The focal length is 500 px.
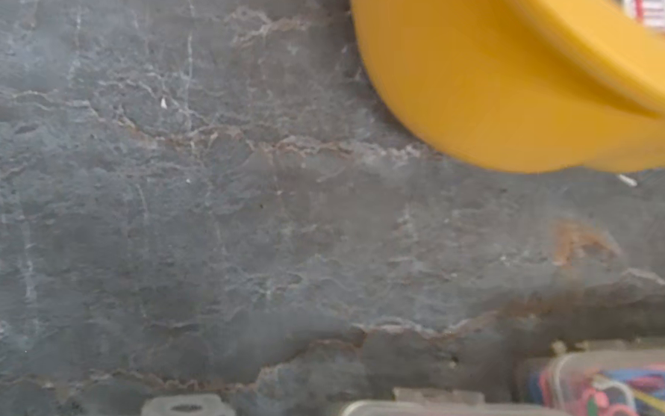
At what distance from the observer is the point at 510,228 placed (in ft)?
0.529

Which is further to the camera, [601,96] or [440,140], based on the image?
[440,140]

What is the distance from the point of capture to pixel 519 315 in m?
0.156

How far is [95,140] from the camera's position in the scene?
0.404 feet

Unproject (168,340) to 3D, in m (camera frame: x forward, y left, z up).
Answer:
(0.121, 0.041, -0.032)

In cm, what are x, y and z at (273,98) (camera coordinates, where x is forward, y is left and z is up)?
(14.4, 1.8, 2.9)

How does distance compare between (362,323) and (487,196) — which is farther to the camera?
(487,196)

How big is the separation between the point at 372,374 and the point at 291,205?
4.6 cm

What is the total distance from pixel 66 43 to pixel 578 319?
0.521 ft

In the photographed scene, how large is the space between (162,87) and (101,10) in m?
0.028

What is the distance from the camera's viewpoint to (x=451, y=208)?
156mm

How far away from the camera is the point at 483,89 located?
0.371 ft

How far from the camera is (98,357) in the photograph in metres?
0.113

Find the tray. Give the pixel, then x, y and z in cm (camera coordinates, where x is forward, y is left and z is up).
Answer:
(481, 75), at (11.0, -2.7, 2.4)

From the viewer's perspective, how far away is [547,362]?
151mm

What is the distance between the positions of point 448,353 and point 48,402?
10.4 cm

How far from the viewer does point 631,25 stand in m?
0.088

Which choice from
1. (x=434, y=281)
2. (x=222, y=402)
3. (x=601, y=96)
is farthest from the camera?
(x=434, y=281)
